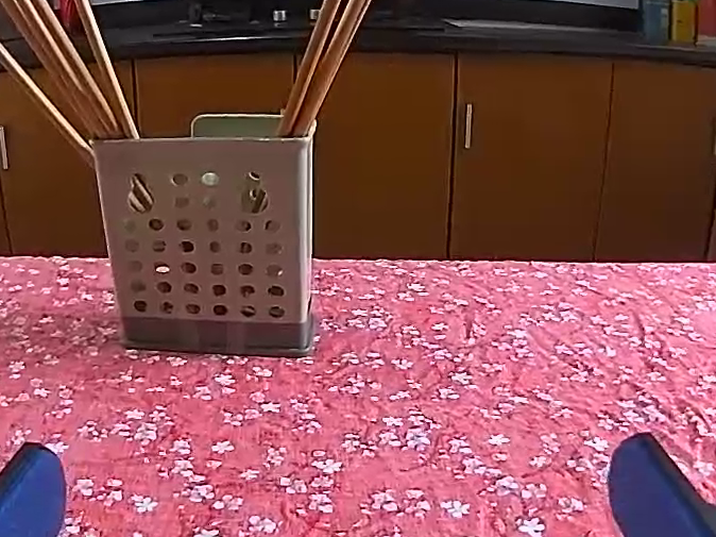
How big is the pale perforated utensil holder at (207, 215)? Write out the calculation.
Physical span: about 15.3 cm
Edge pixels: (202, 117), (206, 351)
Span in pixels = sqrt((206 - 202)^2 + (351 - 117)^2) = 234 px
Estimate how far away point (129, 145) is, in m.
0.363
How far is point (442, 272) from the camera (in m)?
0.542
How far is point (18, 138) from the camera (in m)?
1.451
